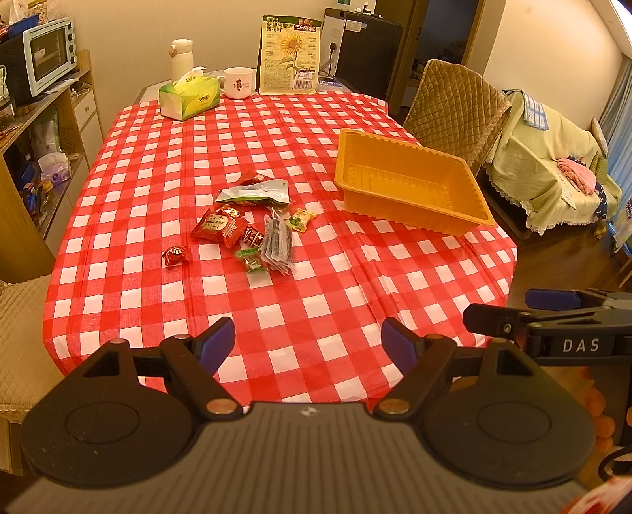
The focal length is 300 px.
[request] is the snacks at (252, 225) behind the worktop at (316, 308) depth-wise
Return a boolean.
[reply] True
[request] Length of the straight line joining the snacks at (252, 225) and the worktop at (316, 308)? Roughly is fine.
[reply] About 159 millimeters
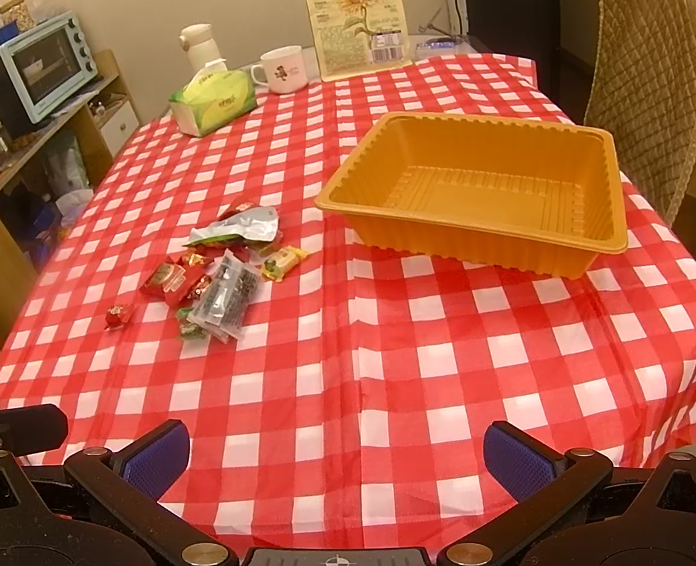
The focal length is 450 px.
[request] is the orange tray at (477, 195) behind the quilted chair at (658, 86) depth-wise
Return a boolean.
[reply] False
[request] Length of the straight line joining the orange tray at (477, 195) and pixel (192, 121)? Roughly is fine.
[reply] About 541 millimeters
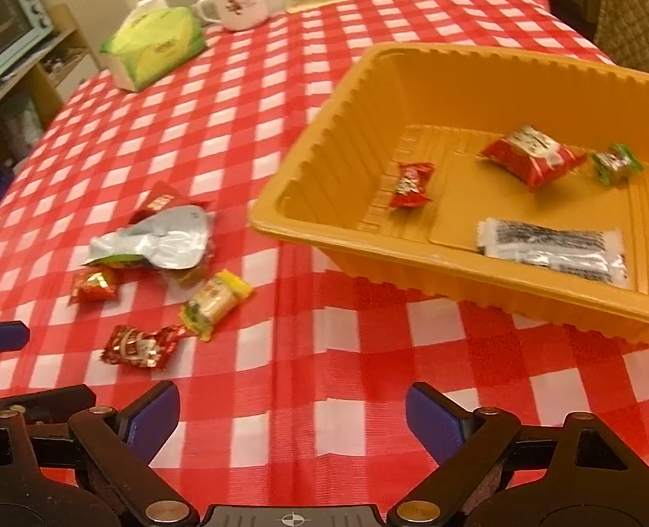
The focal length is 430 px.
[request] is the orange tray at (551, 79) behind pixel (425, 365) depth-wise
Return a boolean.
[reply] True
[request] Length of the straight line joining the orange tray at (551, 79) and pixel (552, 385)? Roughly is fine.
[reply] About 214 millimeters
